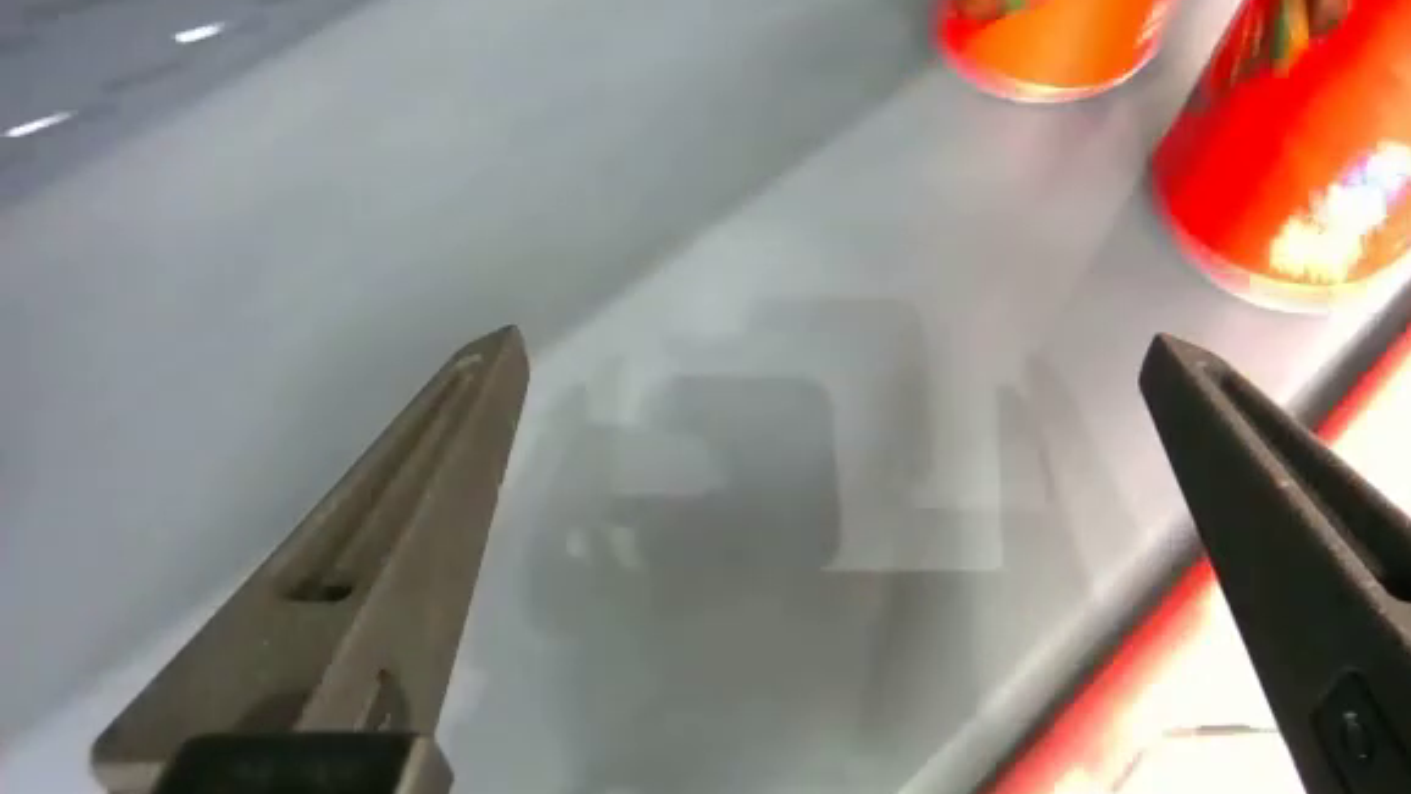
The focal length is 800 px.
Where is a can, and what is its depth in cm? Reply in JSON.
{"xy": [1055, 6], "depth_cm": 20.3}
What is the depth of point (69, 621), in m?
0.179
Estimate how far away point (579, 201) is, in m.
0.224
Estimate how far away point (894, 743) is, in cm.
15.4
